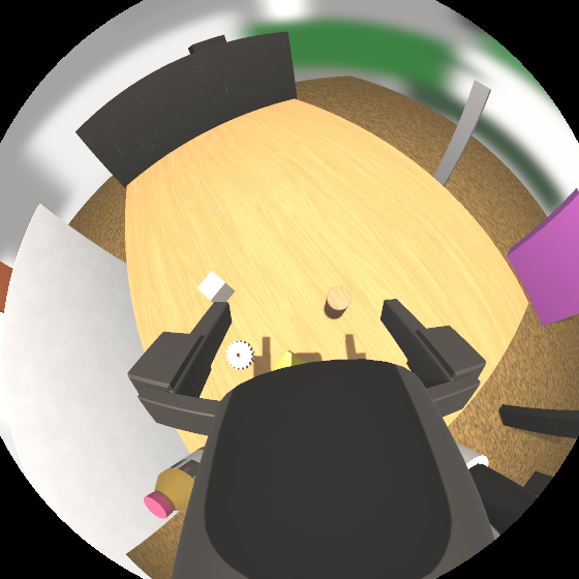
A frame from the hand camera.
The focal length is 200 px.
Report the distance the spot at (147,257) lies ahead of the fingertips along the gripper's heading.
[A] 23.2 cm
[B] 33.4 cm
[A]

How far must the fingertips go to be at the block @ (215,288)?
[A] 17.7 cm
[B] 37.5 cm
[A]

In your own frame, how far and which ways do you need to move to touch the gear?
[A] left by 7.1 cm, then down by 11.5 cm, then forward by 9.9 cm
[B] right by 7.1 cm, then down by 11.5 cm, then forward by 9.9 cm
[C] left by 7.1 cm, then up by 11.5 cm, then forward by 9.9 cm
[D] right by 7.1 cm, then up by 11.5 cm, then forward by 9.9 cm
[A]

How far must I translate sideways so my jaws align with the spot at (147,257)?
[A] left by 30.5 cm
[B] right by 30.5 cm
[A]

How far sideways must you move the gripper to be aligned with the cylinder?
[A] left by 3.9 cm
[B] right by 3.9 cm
[B]

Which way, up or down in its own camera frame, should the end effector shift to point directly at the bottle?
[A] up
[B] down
[B]

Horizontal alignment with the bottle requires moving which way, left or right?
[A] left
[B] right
[A]

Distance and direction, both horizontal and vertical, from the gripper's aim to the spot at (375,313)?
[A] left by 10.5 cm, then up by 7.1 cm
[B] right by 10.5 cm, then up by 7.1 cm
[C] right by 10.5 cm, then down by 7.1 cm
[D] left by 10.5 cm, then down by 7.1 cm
[C]

